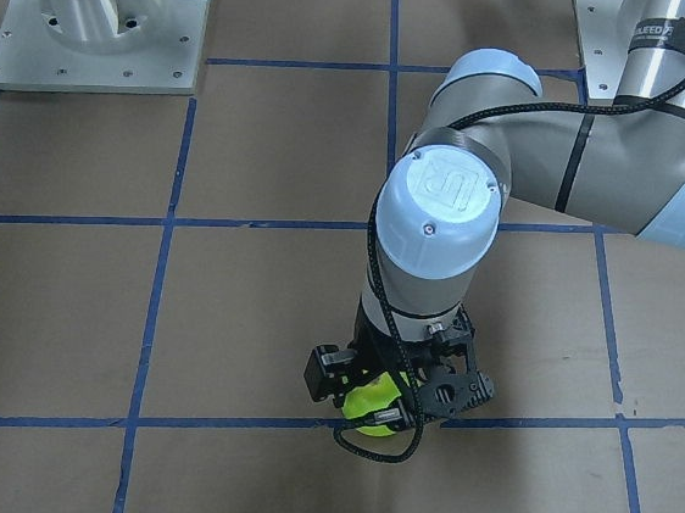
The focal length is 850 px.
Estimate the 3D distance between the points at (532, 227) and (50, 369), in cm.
53.7
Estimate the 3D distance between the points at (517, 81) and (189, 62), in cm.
60.9
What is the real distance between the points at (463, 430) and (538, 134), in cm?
36.4
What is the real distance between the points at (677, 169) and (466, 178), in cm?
15.1
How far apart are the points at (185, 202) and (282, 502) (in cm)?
37.6
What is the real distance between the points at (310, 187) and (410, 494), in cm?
38.4
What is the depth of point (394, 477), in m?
0.82
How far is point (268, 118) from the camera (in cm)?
103.7
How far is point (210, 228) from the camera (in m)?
0.96
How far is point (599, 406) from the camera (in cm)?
86.9
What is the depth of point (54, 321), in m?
0.90
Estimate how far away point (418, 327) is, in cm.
62.7
